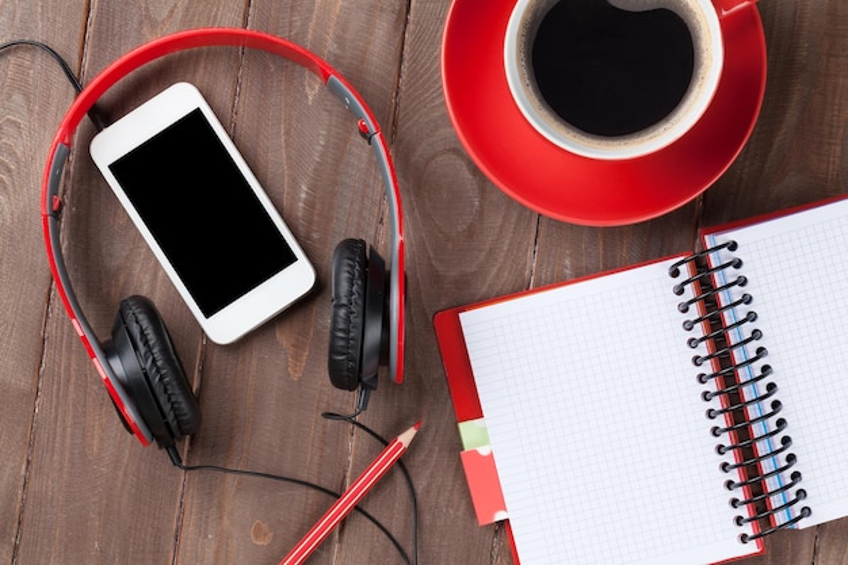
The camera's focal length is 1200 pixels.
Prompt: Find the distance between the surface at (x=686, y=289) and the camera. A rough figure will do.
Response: 61 cm

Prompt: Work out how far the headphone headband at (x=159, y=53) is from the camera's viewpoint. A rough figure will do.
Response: 60 cm

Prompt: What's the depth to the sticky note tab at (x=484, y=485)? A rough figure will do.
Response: 62 cm

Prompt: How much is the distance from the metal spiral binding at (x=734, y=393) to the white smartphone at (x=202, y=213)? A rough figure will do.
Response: 29 cm

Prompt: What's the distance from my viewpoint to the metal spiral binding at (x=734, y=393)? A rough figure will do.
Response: 62 cm

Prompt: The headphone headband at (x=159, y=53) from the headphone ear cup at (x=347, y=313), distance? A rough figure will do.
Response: 17 cm

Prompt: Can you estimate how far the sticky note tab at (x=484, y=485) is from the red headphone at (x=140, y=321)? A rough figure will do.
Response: 19 cm

